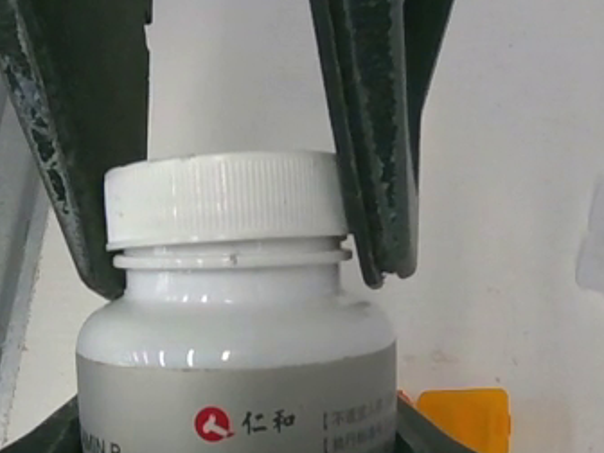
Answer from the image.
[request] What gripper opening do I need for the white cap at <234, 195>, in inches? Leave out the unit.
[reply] 0.5
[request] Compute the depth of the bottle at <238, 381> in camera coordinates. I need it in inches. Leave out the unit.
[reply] 3.6
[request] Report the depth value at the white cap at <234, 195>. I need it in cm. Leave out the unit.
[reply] 9.4
